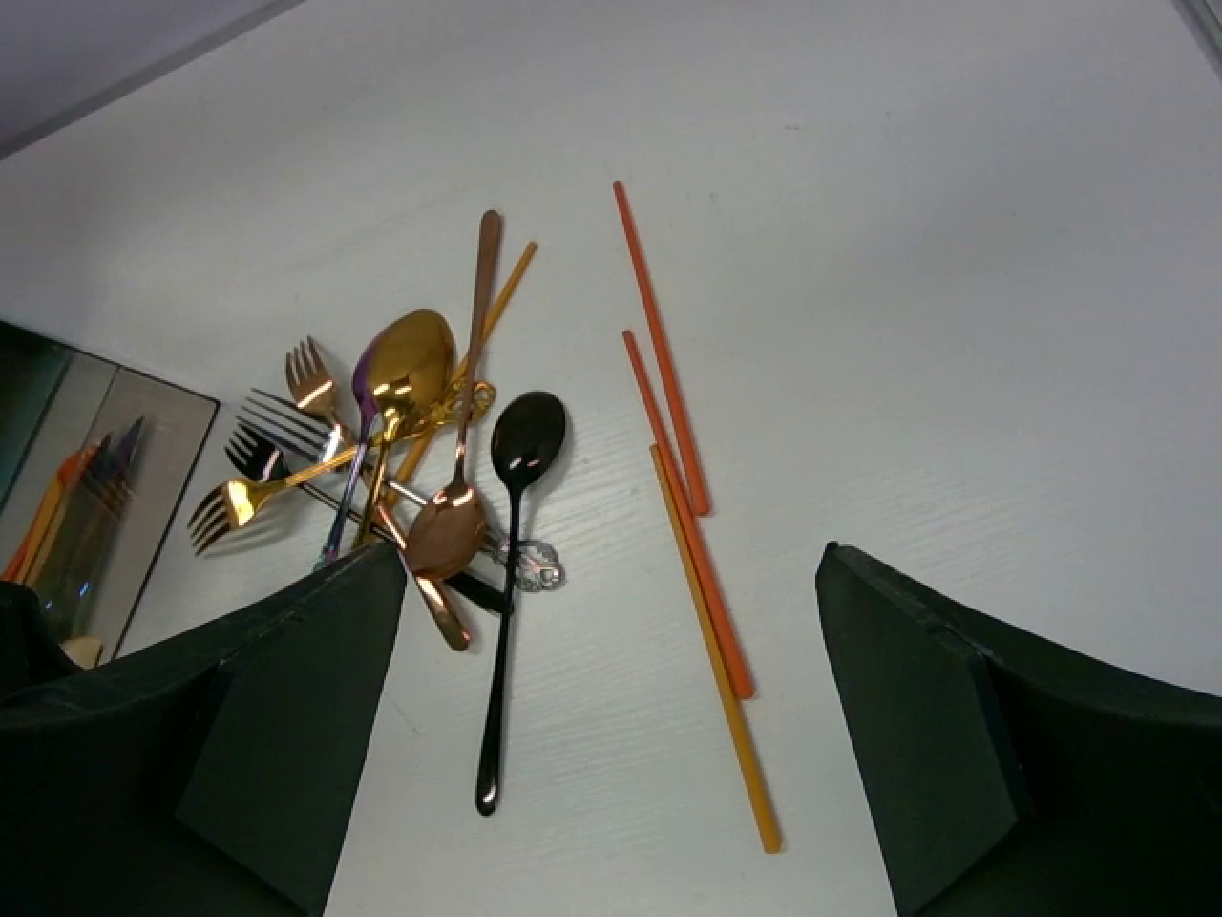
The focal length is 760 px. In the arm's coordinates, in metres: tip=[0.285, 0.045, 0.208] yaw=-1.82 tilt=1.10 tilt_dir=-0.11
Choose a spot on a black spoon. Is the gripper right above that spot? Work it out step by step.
Black spoon: pixel (506, 595)
Spot straight below the gripper: (733, 598)
Offset right in the image ~ -0.110 m
Offset up in the image ~ 0.003 m
Image right, in the arm's axes = (cos(yaw), sin(yaw)) = (cos(-1.82), sin(-1.82)) = (-0.247, -0.969)
Image up, in the arm's axes = (-sin(yaw), cos(yaw)) = (0.969, -0.247)
Move = offset right * image right + offset up * image up = -0.110 * (-0.247, -0.969) + 0.003 * (0.969, -0.247) = (0.030, 0.106) m
New position = tip + move = (0.285, 0.045) + (0.030, 0.106) = (0.315, 0.151) m
Distance to move = sqrt(0.030**2 + 0.106**2) = 0.110 m
Lined up (within 0.02 m)? 0.110 >= 0.02, so no
